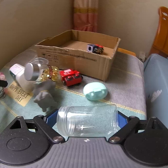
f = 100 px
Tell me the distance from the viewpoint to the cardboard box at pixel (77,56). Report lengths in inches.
9.8 in or so.

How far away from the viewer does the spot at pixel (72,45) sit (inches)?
Approximately 16.4 in.

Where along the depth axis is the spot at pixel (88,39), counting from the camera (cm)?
44.1 cm or so.

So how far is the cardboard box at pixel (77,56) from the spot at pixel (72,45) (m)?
Close to 0.202 m.

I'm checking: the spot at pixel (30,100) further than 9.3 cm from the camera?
Yes

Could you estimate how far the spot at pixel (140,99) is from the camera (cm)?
It's about 23.4 cm away.

